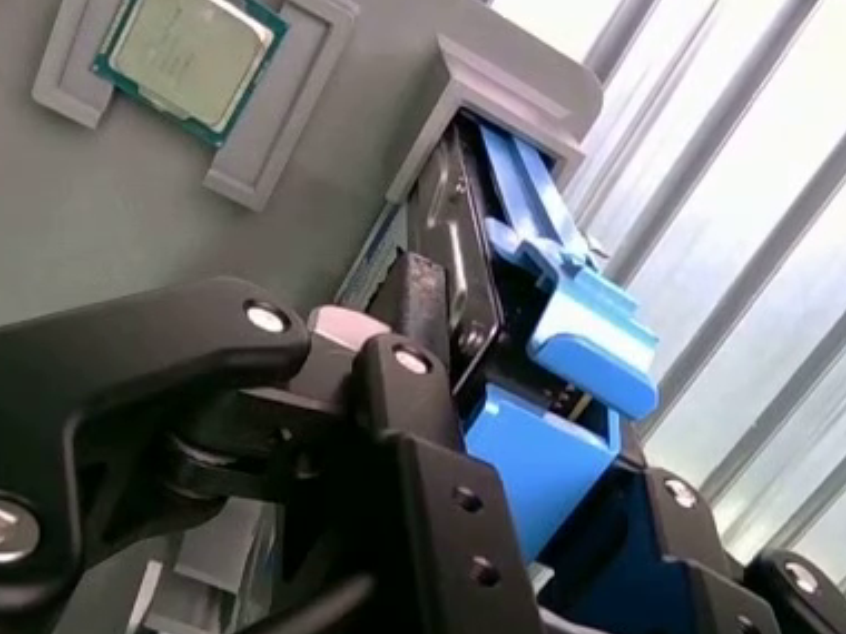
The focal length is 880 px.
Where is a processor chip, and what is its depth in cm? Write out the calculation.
Location: (192, 43)
Edges: (123, 3), (255, 82)
Size in the image = √((255 − 123)² + (82 − 3)²) = 154 px
True size ≈ 3.6 cm
Distance = focal length × true size ÷ size in the image = 880 × 3.6 ÷ 154 = 20.6 cm
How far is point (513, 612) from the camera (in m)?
0.08
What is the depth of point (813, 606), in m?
0.11
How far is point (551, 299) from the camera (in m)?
0.13
